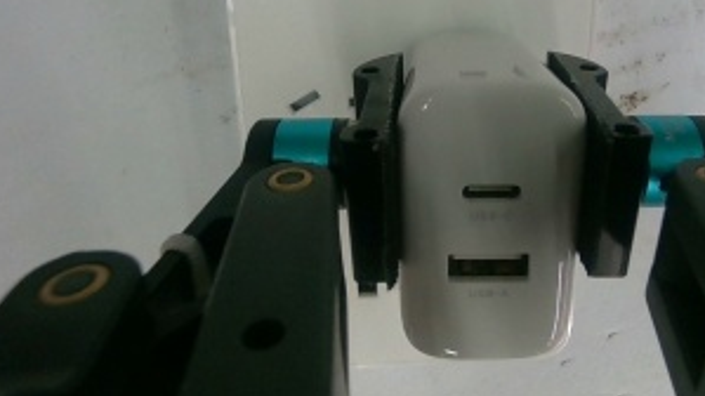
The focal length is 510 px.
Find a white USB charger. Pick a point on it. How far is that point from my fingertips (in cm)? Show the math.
Where the fingertips would meet: pixel (473, 166), depth ≈ 11.2 cm
White USB charger: pixel (484, 208), depth ≈ 8.8 cm
Ahead = object depth − fingertip depth = 8.8 − 11.2 = -2.4 cm
Right of the fingertips ≈ 0.0 cm
Down from the fingertips ≈ 0.6 cm
Straight-line distance = √(ahead² + right² + down²) = √((-2.4)² + 0.0² + 0.6²) = 2.5 cm
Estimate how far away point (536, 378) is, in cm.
18.6
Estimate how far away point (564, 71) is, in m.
0.103
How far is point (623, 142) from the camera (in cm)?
7.9
